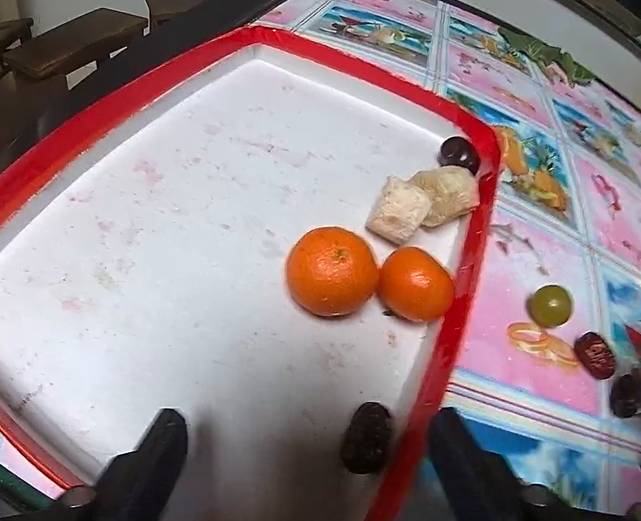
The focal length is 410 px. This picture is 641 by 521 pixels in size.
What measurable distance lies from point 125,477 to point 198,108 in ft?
0.747

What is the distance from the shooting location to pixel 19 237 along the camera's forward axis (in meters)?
0.157

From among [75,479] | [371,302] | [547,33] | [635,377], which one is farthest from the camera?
[547,33]

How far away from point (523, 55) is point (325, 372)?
599 mm

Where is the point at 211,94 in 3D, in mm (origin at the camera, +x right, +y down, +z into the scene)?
(-73, -115, 255)

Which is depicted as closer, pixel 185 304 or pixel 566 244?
pixel 185 304

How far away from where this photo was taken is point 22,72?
0.756 meters

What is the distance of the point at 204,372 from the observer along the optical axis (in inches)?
5.67

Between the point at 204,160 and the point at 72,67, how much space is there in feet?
3.077

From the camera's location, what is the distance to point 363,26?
0.402 m

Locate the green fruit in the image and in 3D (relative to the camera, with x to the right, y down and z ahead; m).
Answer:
[550, 304], at (0.125, 0.021, 0.194)

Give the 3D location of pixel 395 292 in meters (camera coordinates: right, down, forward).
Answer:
(0.031, 0.013, 0.163)

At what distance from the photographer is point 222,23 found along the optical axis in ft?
1.120

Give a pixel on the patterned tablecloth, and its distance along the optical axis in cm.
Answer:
(623, 217), 30.9 cm

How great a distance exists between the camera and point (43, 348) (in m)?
0.132

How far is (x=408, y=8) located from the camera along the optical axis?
498 millimetres

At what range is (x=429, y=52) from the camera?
1.307 feet

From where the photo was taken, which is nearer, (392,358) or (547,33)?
(392,358)

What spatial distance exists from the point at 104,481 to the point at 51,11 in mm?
2071

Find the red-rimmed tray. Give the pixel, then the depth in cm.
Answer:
(463, 297), 16.8 cm
